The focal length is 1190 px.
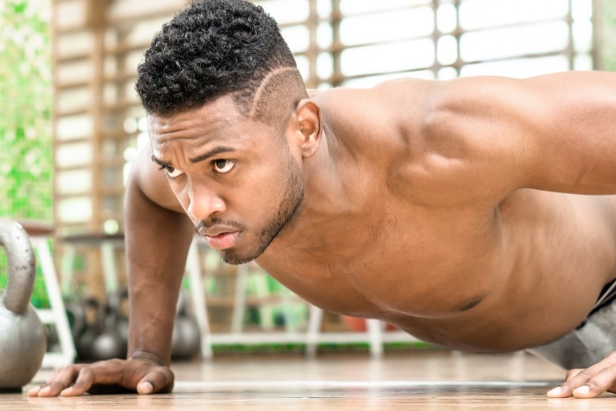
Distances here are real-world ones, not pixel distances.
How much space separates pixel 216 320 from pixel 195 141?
6234 millimetres

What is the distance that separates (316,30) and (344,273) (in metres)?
5.82

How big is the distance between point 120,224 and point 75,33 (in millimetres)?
1356

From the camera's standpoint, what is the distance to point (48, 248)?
482 centimetres

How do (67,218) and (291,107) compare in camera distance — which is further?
(67,218)

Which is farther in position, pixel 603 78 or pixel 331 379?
pixel 331 379

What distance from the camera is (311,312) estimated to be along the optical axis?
654cm

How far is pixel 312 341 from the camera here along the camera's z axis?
593 cm

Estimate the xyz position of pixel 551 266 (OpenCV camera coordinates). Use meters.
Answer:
(0.34, 0.09, 1.68)

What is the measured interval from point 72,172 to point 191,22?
22.5ft

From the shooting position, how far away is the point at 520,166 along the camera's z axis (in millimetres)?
1386

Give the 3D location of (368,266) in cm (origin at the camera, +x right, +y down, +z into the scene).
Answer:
(8, 8, 155)

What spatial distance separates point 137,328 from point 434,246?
1.67 ft

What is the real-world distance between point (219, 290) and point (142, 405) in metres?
6.19

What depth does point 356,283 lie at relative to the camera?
1.59 m

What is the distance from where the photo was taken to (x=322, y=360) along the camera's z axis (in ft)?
16.4

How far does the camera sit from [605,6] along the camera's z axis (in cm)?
693

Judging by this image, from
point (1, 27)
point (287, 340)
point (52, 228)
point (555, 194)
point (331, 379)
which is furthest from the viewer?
point (287, 340)

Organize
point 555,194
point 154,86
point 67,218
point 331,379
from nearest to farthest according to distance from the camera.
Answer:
point 154,86 < point 555,194 < point 331,379 < point 67,218

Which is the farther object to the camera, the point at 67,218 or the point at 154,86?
the point at 67,218

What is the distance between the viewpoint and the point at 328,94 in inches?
61.5

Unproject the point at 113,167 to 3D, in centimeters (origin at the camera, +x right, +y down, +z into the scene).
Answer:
(-128, -25, 781)

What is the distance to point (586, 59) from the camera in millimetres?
6930
